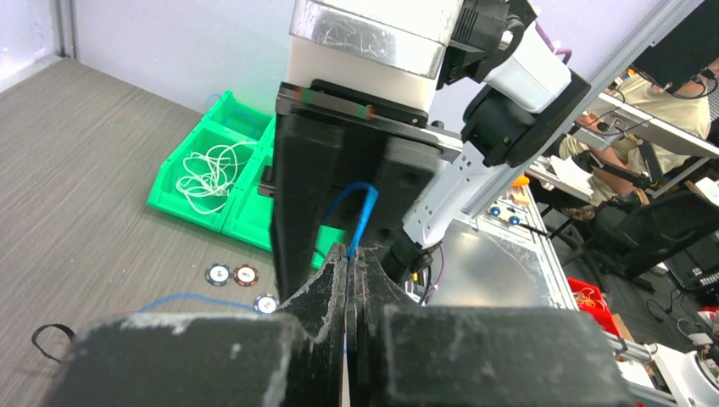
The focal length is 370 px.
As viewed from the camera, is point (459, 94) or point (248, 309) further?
point (459, 94)

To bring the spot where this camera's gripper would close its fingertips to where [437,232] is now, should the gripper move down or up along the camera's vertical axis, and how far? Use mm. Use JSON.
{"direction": "down", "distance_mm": 28}

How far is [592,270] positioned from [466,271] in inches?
90.40

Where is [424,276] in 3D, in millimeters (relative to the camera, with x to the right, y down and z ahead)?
(136, 152, 769)

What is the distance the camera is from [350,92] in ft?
0.486

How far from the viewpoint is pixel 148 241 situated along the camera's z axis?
56.3 cm

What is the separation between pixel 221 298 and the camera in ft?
1.812

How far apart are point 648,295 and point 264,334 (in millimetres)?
3681

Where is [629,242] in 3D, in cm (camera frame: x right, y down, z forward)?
(170.3, 24.3, 229.0)

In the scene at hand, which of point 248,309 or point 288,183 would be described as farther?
point 248,309

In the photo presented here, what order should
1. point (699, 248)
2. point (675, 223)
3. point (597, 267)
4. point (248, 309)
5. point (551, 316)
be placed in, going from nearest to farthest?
point (551, 316) → point (248, 309) → point (675, 223) → point (597, 267) → point (699, 248)

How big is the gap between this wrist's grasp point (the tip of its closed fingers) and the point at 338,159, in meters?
0.039

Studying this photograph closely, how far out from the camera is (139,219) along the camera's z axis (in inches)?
22.83

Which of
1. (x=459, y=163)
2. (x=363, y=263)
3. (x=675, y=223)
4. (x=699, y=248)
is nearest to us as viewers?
(x=363, y=263)

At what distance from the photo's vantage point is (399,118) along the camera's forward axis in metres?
0.152

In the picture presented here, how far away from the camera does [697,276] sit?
10.344 feet

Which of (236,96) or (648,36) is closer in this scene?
(648,36)

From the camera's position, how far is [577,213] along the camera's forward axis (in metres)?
1.733

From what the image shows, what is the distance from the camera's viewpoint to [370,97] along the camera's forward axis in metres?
0.149

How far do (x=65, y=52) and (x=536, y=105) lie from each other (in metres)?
0.925

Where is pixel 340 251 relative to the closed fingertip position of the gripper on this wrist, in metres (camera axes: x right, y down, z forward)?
(-0.004, -0.001, -0.011)

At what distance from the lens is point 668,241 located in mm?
2206

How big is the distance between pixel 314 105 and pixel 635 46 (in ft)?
2.604

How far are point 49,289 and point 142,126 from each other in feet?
1.193

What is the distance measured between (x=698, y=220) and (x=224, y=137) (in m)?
2.662

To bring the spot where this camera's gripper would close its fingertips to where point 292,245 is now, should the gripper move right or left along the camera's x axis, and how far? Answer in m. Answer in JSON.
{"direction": "left", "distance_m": 0.027}

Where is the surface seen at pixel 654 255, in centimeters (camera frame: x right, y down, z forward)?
(188.6, 32.7, 231.5)
